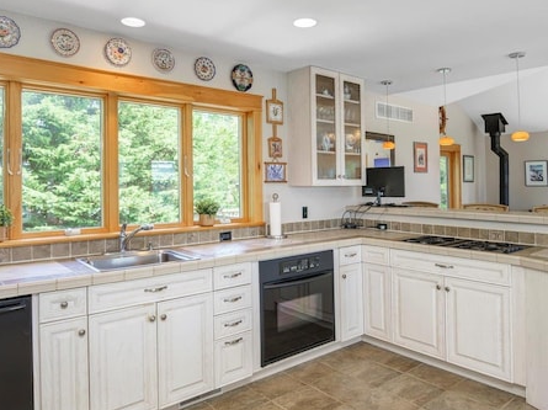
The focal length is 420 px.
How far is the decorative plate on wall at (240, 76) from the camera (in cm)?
351.0
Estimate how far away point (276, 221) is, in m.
3.543
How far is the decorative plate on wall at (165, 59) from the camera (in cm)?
306.4
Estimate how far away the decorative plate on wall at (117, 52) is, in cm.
285.2
